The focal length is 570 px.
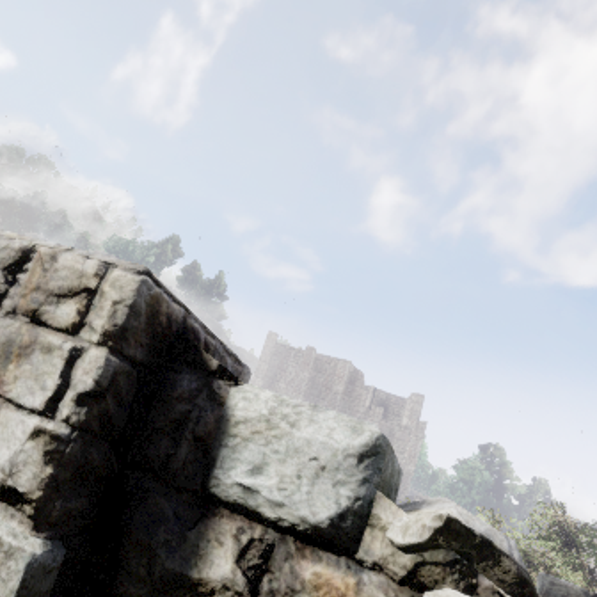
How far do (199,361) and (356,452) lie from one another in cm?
76

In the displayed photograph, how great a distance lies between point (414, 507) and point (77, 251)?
5.53 ft

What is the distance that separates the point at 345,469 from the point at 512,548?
62 centimetres

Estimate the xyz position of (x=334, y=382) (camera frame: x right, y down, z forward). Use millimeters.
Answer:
(3766, 9992, 69393)

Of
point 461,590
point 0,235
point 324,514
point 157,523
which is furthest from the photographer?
point 0,235

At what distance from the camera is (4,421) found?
6.79 ft

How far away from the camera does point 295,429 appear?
2.18m

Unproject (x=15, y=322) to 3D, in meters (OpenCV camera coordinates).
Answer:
(-1.20, 0.10, 2.25)

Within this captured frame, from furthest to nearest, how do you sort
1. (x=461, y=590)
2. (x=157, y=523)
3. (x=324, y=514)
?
(x=157, y=523) > (x=324, y=514) > (x=461, y=590)

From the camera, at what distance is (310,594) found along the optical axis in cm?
200

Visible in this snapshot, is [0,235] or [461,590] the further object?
[0,235]

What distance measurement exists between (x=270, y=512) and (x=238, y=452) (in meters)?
0.25

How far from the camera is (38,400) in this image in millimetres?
2073

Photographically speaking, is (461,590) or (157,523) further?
(157,523)

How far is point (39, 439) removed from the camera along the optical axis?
2007 mm

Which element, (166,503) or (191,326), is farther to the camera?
(191,326)

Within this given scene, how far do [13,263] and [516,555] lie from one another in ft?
7.42

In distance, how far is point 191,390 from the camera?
239cm

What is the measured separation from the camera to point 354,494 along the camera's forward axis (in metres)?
2.06

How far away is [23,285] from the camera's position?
2.31 m

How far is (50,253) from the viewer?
2.34 metres

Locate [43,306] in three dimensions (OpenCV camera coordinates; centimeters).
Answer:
(-107, 4, 224)

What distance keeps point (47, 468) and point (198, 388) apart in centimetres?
68
